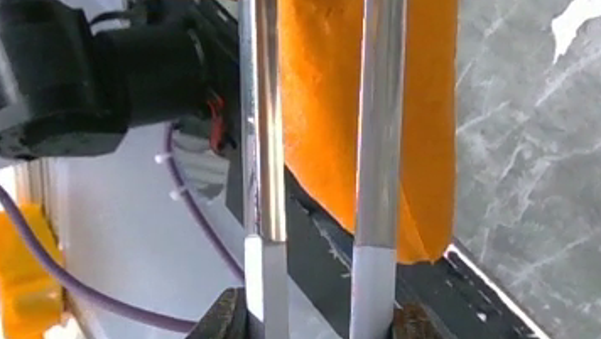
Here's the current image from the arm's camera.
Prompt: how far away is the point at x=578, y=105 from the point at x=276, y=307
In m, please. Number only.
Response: 0.183

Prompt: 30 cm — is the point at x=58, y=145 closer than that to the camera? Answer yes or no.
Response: No

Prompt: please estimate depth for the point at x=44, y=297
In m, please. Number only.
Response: 0.960

